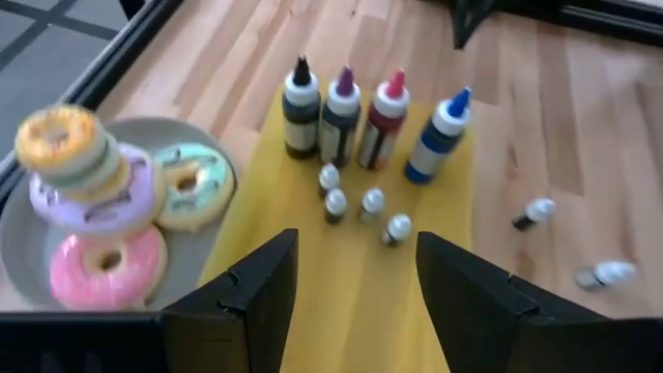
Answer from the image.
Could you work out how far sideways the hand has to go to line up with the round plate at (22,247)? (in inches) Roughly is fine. 11 to the left
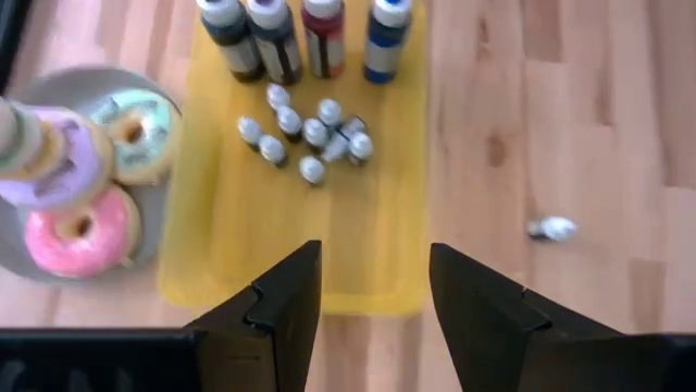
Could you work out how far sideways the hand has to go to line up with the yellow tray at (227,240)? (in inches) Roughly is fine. 5 to the left
